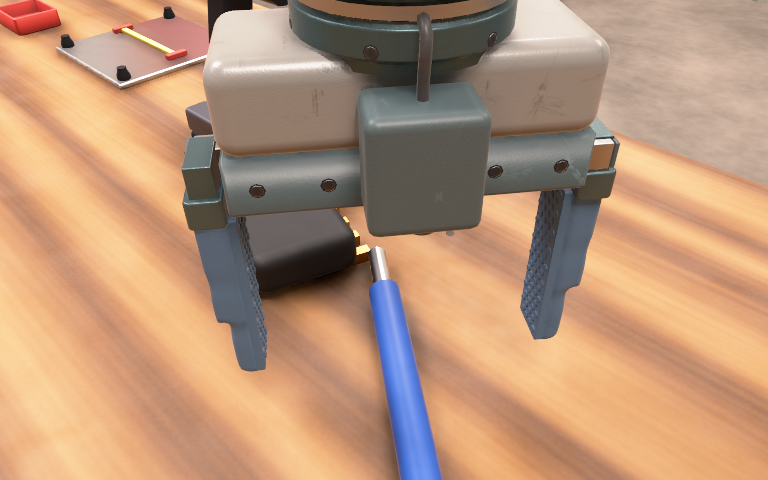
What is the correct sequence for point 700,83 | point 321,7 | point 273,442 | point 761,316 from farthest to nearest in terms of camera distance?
point 700,83
point 761,316
point 273,442
point 321,7

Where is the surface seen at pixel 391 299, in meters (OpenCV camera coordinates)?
(0.004, 0.029, 0.300)

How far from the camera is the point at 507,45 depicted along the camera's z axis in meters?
0.164

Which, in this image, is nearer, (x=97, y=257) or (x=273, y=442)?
(x=273, y=442)

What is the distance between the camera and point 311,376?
11.16 inches

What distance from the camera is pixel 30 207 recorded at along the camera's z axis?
1.283ft

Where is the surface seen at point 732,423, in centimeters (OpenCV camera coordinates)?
(14.9, 7.8, 26.2)

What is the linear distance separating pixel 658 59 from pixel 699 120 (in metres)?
0.572

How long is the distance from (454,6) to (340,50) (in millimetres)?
30

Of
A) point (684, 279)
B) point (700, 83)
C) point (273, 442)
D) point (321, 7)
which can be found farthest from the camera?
point (700, 83)

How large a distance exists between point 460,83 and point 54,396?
0.761ft

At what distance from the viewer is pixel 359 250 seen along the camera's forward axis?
344 millimetres

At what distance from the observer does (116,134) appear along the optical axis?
46.5cm

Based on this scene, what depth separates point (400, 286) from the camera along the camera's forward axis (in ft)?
1.084

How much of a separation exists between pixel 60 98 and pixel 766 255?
0.532 m

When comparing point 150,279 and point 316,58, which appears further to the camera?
point 150,279

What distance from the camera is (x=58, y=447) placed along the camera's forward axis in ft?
0.839

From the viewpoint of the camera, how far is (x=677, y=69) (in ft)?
8.590

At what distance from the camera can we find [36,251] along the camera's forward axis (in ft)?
1.170

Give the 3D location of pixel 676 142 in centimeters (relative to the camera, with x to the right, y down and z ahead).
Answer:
(101.8, -33.9, 213.5)

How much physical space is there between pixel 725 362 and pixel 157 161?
0.370 metres

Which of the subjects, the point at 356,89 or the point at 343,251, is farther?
the point at 343,251

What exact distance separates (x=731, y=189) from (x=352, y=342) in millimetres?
275
